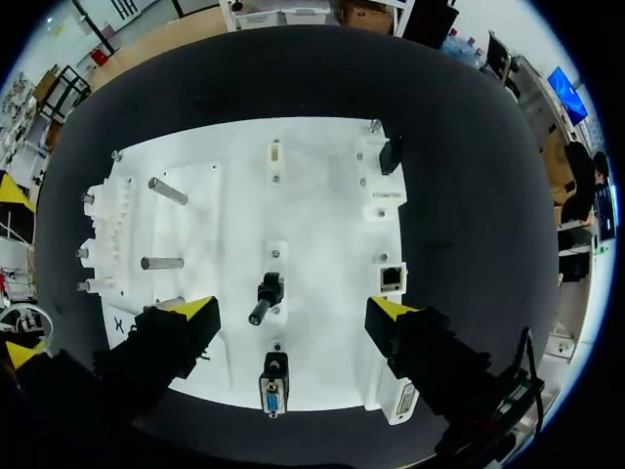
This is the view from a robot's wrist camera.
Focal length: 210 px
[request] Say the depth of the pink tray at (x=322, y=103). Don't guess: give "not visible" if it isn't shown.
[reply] not visible
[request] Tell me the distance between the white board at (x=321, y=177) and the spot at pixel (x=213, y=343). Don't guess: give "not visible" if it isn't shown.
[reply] About 15.6 centimeters
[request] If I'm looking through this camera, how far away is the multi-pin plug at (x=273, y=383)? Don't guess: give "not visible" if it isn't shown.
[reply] About 9.2 centimeters
